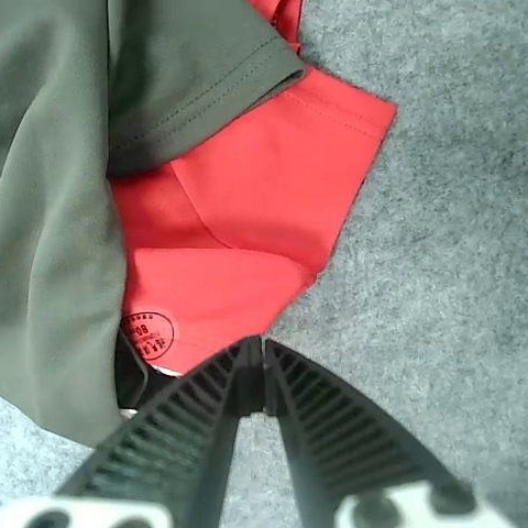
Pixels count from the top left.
Next: overall length of the red shirt near (262, 210). I need it in millimeters. Digits only.
135
Grasp planning: width of the red shirt near (262, 210) in millimeters? Digits only.
82
Identify the one closer to the camera: the grey shirt near (42, 165) or the red shirt near (262, 210).
grey shirt
Distance of the grey shirt near (42, 165) relative to the red shirt near (262, 210) in millimeters? Digits only.
95
